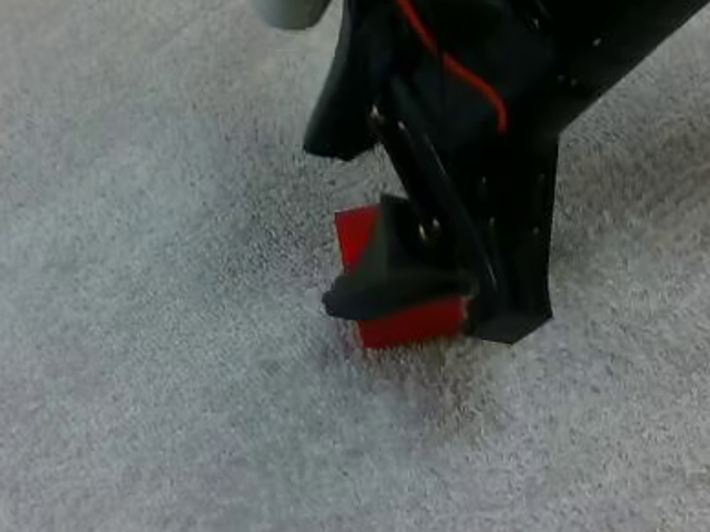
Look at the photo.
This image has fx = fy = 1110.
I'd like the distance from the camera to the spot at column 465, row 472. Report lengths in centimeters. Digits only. 38.6
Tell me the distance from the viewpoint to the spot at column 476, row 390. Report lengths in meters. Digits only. 0.403
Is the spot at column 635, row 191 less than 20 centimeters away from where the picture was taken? no
